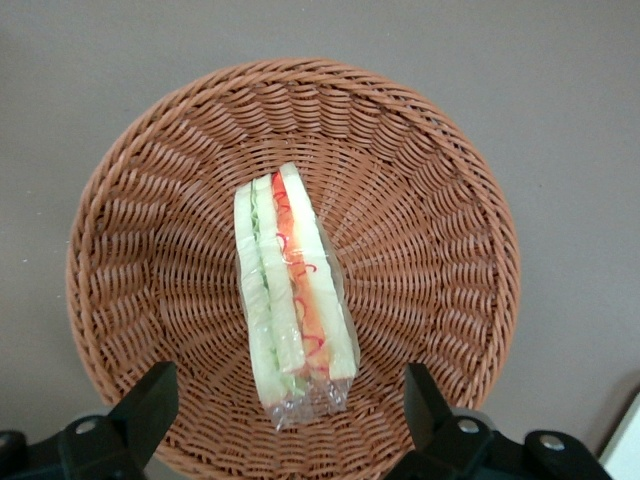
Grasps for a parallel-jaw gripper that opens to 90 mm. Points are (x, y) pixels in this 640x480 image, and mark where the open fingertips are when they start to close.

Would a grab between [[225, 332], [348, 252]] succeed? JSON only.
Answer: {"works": false, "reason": "slips"}

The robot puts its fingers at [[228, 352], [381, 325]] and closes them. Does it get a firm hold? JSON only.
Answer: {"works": true}

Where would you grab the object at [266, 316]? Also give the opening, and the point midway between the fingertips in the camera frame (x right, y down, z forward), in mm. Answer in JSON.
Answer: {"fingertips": [[226, 348], [367, 287]], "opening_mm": 82, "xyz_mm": [-14, 39, 206]}

